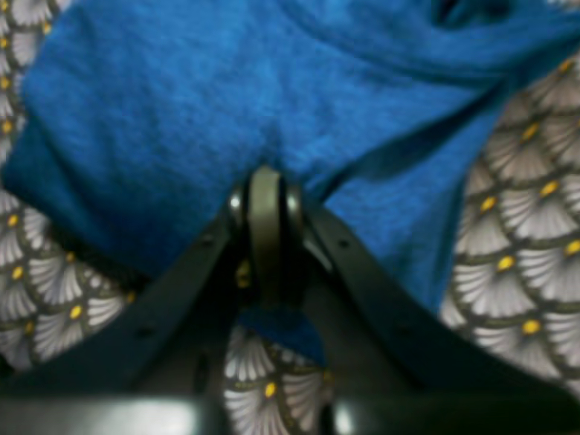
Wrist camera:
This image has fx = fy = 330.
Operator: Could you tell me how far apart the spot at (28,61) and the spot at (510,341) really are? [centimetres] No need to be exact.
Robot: 28
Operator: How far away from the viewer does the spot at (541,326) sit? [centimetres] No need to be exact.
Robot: 14
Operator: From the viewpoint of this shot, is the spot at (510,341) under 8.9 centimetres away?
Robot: no
